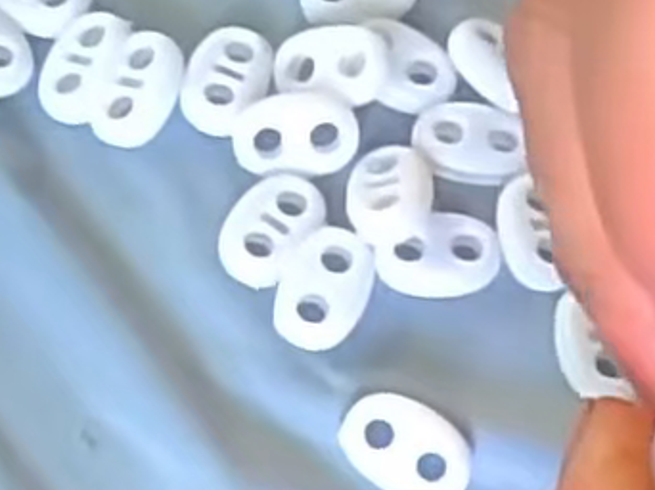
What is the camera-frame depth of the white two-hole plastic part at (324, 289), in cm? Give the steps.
Edges: (324, 227), (324, 350)
Actual size parallel to the image plane ≈ 2.1 cm
Size in pixels = 350 − 227 = 123 px
Focal length ≈ 1330 px
Distance from the camera = focal length × actual size ÷ size in pixels = 1330 × 2.1 ÷ 123 = 22.7 cm
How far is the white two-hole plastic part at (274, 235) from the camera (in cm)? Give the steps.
Edges: (307, 179), (229, 276)
Actual size parallel to the image plane ≈ 2.2 cm
Size in pixels = √((307 − 229)² + (276 − 179)²) = 124 px
Distance from the camera = focal length × actual size ÷ size in pixels = 1330 × 2.2 ÷ 124 = 23.6 cm
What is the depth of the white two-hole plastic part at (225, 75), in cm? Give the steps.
Edges: (226, 26), (225, 137)
Actual size parallel to the image plane ≈ 2.0 cm
Size in pixels = √((226 − 225)² + (137 − 26)²) = 111 px
Distance from the camera = focal length × actual size ÷ size in pixels = 1330 × 2.0 ÷ 111 = 24.0 cm
